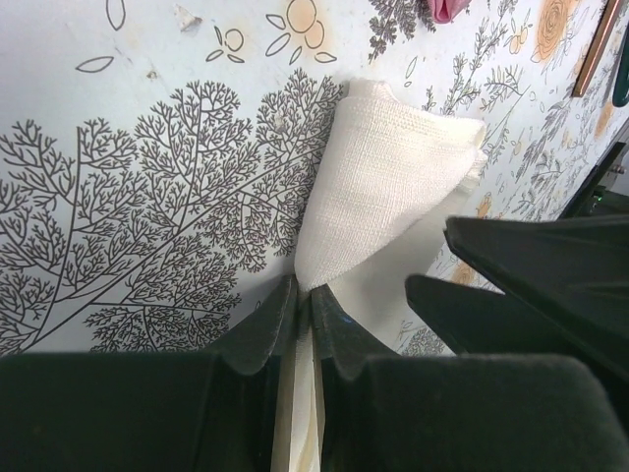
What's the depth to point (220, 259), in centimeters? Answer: 12.5 cm
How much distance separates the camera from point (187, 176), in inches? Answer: 4.2 in
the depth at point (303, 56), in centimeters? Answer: 11.8 cm
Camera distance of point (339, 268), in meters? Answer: 0.135 m
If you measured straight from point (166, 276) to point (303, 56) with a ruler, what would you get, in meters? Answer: 0.079 m
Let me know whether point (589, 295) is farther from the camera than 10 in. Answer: no
